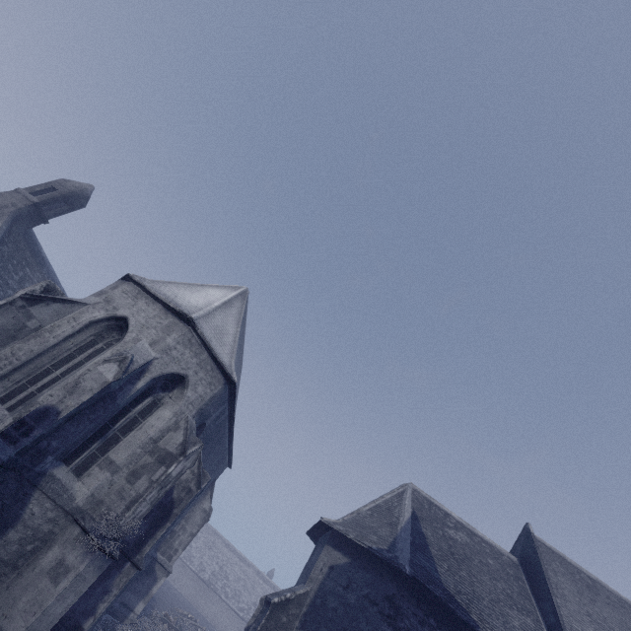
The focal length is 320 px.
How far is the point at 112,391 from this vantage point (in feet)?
28.4

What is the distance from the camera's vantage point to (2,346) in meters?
8.38

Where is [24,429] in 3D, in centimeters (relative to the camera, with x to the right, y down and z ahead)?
(-614, 240, 665)

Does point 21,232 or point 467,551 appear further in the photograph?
point 21,232

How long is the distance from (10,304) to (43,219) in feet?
43.9

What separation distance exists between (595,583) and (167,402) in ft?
69.6

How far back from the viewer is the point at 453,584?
11.6 metres

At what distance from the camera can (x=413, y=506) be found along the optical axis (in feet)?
49.1

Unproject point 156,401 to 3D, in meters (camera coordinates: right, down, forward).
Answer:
(-5.03, 2.73, 9.97)

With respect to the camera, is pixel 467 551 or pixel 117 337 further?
pixel 467 551

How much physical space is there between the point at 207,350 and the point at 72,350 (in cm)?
378

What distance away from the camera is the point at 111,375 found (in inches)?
309

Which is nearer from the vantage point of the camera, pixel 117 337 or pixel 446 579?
pixel 117 337

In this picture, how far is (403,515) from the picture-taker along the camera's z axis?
1413cm

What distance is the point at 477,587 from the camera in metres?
12.2

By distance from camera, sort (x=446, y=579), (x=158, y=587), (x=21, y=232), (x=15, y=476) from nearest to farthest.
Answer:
1. (x=15, y=476)
2. (x=446, y=579)
3. (x=158, y=587)
4. (x=21, y=232)

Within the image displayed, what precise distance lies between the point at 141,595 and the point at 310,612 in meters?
8.76

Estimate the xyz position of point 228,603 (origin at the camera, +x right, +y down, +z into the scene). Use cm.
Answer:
(-1301, 4299, 4703)

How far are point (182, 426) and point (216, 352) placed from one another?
2.52 metres

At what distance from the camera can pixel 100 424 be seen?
28.5 feet

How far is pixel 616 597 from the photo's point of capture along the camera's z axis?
14.8 metres

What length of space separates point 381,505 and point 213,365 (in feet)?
34.8

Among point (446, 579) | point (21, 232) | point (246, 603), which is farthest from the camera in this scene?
point (246, 603)
